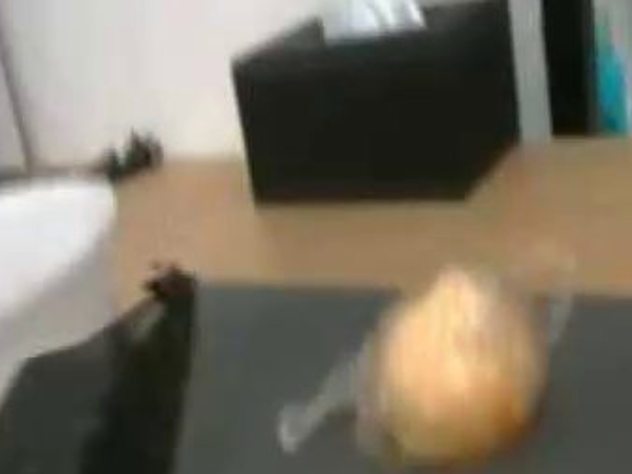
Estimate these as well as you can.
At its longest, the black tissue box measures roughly 22cm.
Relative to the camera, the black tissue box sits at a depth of 70cm.
